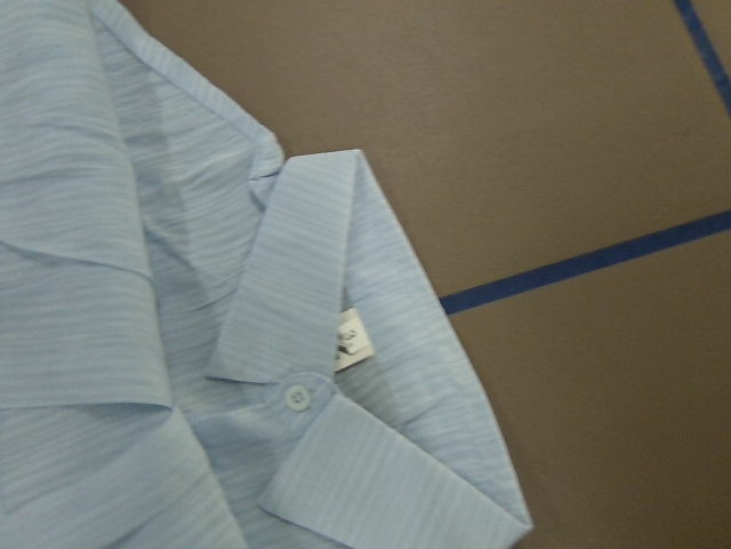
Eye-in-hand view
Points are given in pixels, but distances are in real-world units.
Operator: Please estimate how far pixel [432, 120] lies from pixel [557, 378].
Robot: 6.0 inches
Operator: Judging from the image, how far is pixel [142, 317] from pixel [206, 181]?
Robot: 3.0 inches
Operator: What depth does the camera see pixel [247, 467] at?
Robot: 9.7 inches
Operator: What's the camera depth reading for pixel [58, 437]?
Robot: 9.7 inches
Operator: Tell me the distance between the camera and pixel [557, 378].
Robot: 10.3 inches
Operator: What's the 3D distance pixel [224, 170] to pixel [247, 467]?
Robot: 5.9 inches
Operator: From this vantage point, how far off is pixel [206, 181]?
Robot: 11.0 inches
